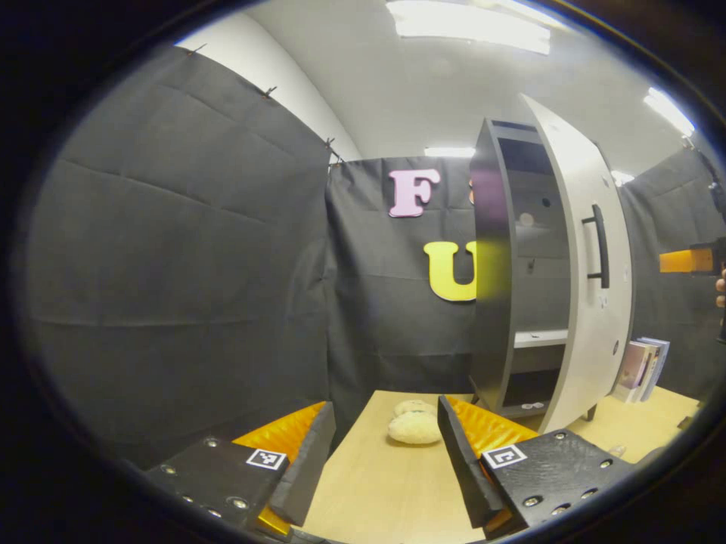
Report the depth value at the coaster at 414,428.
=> roughly 0.487 metres
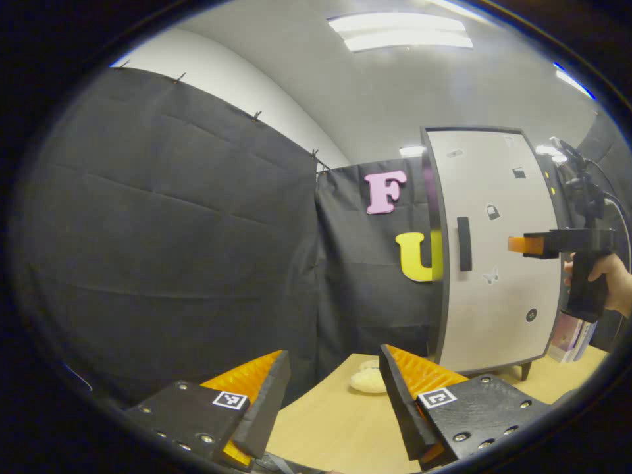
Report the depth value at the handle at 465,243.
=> roughly 0.403 metres
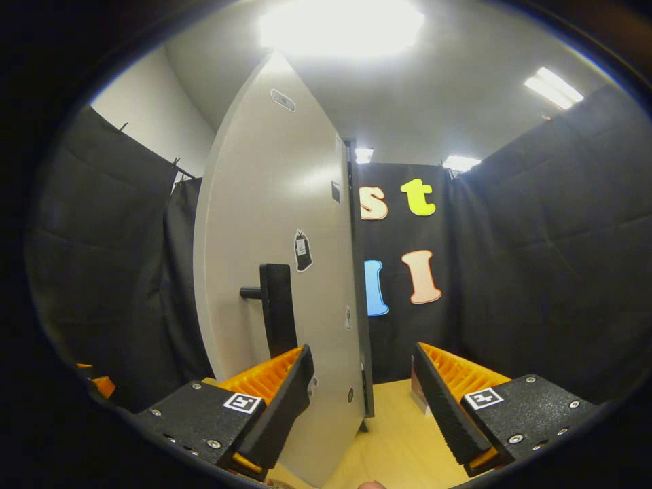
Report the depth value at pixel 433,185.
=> roughly 1.128 metres
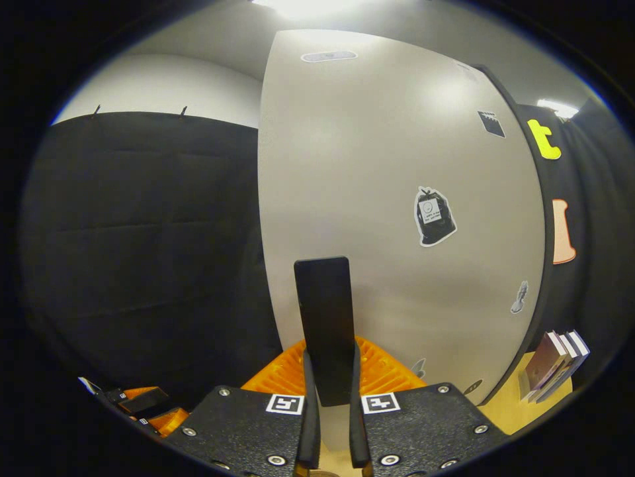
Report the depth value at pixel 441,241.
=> roughly 0.154 metres
